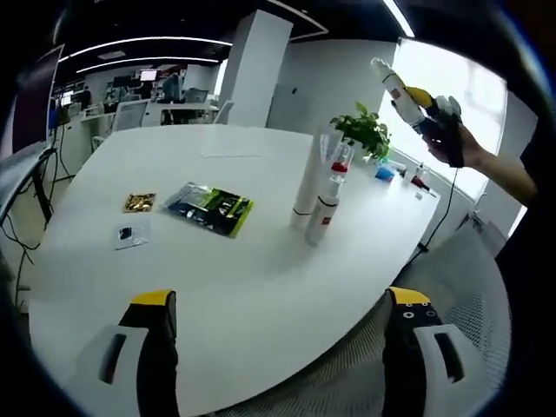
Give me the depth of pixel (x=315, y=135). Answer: 25.3 cm
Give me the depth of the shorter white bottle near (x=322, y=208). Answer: 27.8 cm
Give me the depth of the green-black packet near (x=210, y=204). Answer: 33.2 cm
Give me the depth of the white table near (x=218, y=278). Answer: 21.3 cm
